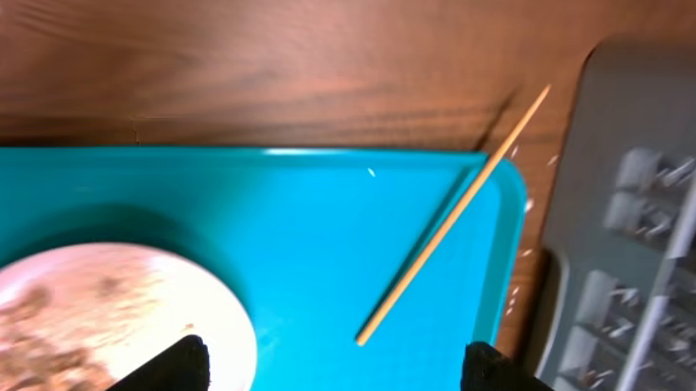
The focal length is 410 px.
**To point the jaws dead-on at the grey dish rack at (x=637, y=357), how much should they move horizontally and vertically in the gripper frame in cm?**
21.7 centimeters right, 14.9 centimeters down.

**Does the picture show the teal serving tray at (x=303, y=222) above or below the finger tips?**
Above.

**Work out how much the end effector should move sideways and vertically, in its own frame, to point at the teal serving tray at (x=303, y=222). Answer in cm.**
2.3 centimeters left, 6.2 centimeters down.

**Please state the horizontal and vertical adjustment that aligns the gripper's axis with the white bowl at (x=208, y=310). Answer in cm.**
8.9 centimeters left, 11.2 centimeters down.

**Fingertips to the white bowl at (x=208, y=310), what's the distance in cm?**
Around 20.9 centimeters.

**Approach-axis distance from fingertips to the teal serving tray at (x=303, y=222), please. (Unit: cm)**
Around 18.8 centimeters.

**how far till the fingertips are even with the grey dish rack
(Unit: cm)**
Around 14.4 centimeters.

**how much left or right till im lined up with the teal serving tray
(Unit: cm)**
2.3 centimeters left.

